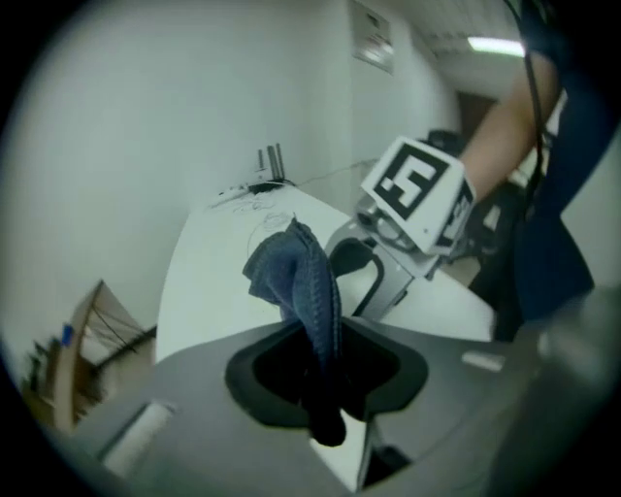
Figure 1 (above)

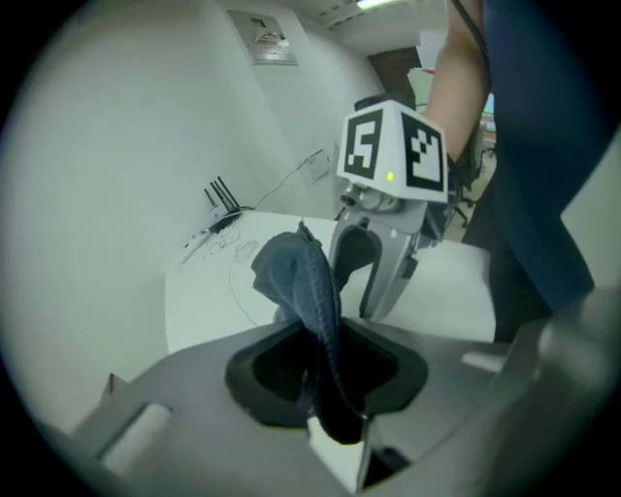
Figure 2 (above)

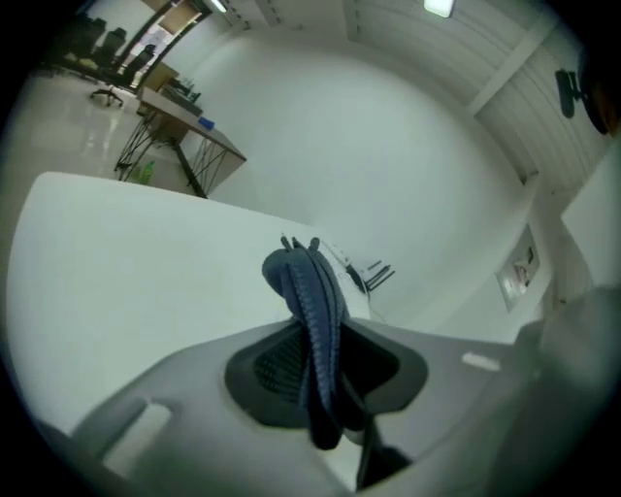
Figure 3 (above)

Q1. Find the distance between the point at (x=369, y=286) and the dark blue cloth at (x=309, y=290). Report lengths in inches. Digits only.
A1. 32

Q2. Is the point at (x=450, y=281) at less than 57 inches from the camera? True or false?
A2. true

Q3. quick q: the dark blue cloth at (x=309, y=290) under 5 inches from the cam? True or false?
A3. true

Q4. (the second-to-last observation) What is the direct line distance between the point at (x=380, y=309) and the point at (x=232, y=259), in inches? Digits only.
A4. 19

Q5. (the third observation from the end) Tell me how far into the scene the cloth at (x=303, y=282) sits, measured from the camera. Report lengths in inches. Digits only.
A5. 4

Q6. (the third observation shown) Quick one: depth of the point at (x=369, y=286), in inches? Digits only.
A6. 32

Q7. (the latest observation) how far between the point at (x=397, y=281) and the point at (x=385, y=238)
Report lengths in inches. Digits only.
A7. 13

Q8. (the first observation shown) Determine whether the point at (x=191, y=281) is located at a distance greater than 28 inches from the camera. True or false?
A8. false

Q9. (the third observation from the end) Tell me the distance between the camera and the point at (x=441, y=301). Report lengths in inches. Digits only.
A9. 8

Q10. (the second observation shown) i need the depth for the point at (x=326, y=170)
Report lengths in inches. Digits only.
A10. 49

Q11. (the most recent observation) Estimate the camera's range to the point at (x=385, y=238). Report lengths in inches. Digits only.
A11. 38

